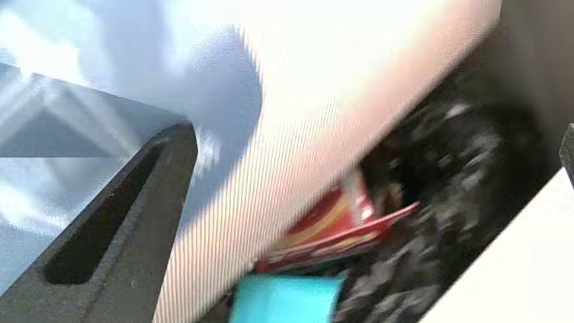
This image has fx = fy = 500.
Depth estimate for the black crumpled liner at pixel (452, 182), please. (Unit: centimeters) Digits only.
25.5

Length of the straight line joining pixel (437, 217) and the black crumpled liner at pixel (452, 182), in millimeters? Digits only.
20

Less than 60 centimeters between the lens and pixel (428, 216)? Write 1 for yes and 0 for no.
1

